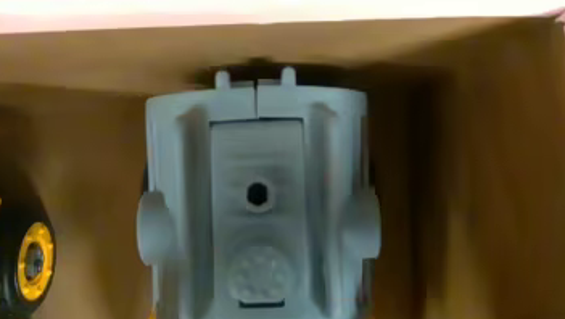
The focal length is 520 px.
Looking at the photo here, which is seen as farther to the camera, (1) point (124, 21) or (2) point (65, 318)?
(2) point (65, 318)

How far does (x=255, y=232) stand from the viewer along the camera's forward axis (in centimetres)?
9.7

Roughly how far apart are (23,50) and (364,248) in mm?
69

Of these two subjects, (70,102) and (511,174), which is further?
(70,102)

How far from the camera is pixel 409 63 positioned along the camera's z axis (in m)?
0.111

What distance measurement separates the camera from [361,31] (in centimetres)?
7.9

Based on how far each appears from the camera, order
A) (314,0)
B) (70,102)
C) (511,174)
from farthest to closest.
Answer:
(70,102)
(511,174)
(314,0)

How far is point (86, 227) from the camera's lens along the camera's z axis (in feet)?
0.539

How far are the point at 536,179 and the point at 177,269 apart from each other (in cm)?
6.4

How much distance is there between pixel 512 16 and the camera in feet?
0.232

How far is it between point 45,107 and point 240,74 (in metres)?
0.082

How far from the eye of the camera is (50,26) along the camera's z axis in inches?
2.85

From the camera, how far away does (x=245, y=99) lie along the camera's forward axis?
0.097 metres

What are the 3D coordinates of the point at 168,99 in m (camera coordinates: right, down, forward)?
(-0.022, -0.011, 0.099)

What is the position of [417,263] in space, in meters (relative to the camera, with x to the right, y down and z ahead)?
(0.041, 0.032, 0.160)

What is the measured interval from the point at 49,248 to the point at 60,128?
0.038m

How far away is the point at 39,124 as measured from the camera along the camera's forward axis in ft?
0.536

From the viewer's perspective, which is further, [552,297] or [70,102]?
[70,102]

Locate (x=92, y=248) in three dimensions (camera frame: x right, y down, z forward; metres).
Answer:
(-0.061, 0.029, 0.164)

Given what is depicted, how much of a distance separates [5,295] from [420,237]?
0.380 ft

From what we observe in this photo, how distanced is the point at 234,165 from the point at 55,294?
0.332ft

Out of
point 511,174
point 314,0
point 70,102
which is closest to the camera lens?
point 314,0

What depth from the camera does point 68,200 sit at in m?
0.164
